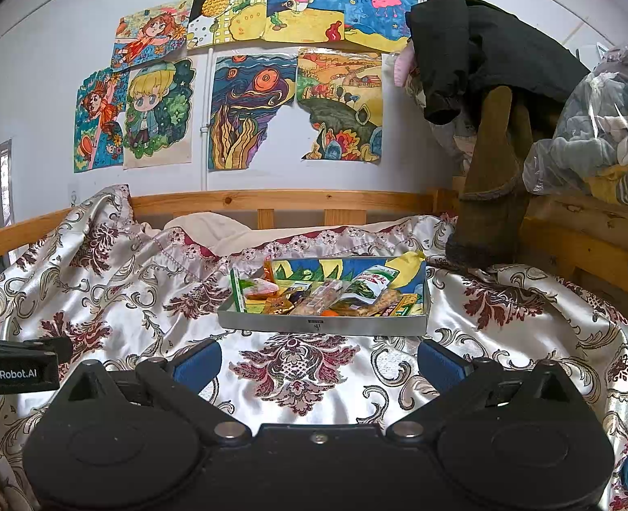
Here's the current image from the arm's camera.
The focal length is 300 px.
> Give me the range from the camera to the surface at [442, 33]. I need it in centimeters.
About 44.8 centimeters
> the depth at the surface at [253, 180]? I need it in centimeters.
About 88.5 centimeters
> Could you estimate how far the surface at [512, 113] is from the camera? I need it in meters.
About 0.421 meters
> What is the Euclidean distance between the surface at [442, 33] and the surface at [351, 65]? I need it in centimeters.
About 40.4 centimeters
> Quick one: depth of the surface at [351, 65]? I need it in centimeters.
About 80.0 centimeters
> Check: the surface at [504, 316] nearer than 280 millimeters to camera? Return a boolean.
False
